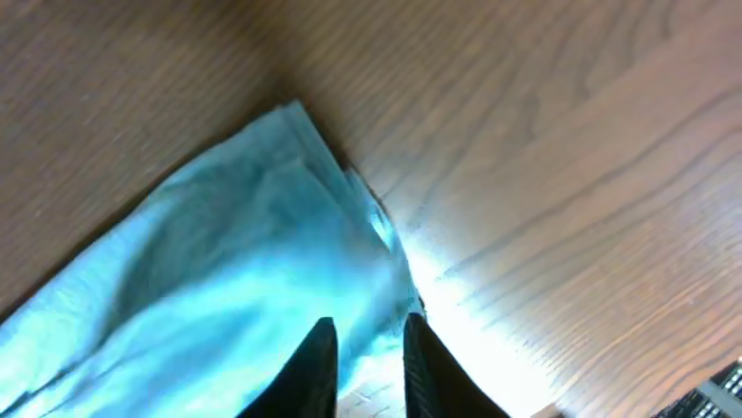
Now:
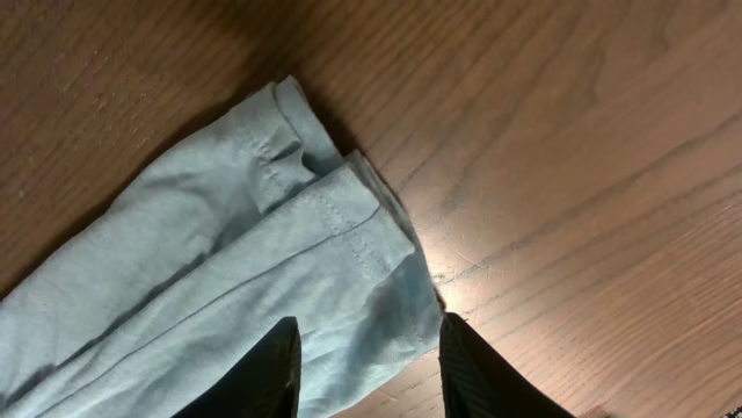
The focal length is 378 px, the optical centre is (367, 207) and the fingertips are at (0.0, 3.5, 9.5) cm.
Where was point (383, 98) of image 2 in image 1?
[357, 134]
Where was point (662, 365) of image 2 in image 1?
[604, 364]
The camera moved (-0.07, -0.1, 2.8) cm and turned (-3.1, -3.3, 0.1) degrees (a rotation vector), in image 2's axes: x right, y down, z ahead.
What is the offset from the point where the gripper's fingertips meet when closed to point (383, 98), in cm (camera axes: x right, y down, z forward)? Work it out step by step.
Same point in image 1: (357, 134)
Lens distortion: small, but there's too little parallax to triangulate reliably
Depth by eye ~ 15.3 cm
Right of the camera = (x - centre x) * depth / focal length = (383 - 367) * 15.3 / 378 = 0.6 cm
Down from the camera = (y - centre y) * depth / focal length = (98 - 207) * 15.3 / 378 = -4.4 cm
Offset = (right, down, depth) - fingertips = (0.6, -4.4, 15.3) - (0.0, 3.5, 9.5) = (0.6, -7.9, 5.8) cm
Between the fingers? no
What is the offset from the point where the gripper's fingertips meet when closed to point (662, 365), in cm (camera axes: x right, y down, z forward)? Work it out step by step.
Same point in image 1: (604, 364)
Lens distortion: small
Without the rotation = (604, 364) rotated by (3.1, 3.3, -0.1) degrees = (630, 346)
Parallax in x = 630 - 662 = -32 px
Pixels from centre = 630 - 367 = 263 px
Depth = (focal length * move right - pixels from centre * move ahead) / parallax = (378 * (-0.07) - 263 * 2.8) / (-32) = (-26.46 - 736.4) / (-32) = -762.86 / (-32) = 23.8 cm
Right of the camera ~ 18.9 cm
Down from the camera ~ 10.1 cm
Offset = (right, down, depth) - fingertips = (18.9, 10.1, 23.8) - (0.0, 3.5, 9.5) = (18.9, 6.6, 14.3) cm
Between the fingers? no
